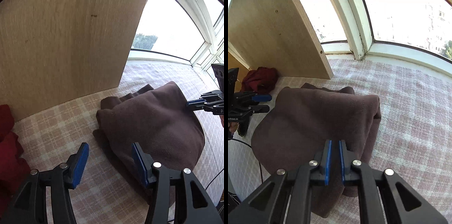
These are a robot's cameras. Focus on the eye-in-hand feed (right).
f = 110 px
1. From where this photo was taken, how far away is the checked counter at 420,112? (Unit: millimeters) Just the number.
159
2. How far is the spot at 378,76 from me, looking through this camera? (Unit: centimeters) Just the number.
22.2
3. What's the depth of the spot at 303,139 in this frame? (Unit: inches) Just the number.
6.4
